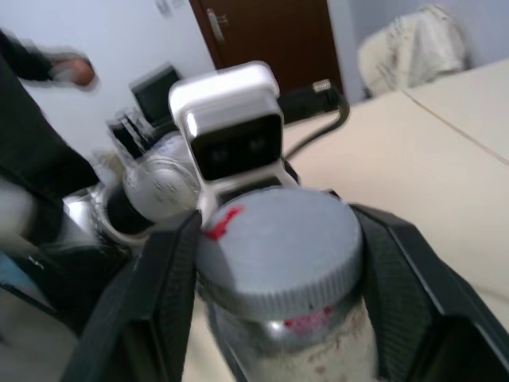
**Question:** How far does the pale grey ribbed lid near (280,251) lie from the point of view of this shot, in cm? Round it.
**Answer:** Somewhere near 8cm.

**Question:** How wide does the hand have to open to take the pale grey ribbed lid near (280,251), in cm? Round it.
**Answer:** 4cm

